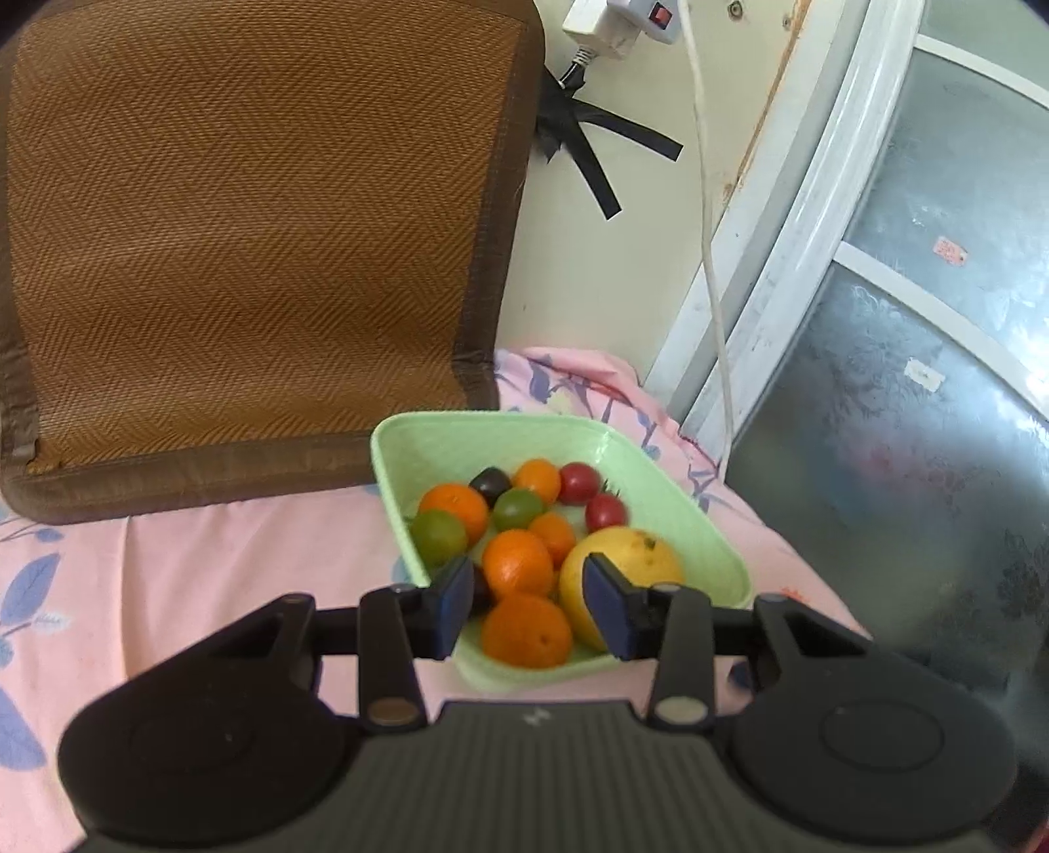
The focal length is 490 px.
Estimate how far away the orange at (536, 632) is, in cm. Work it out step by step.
Physical size: about 3.7 cm
Endpoints: (483, 623), (572, 638)
Apparent size = sqrt((572 - 483)^2 + (638 - 623)^2) = 90 px
Depth = focal length * physical size / apparent size = 490 * 3.7 / 90 = 20.1 cm
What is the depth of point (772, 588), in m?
0.33
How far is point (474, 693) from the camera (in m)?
0.20
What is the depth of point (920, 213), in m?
0.31
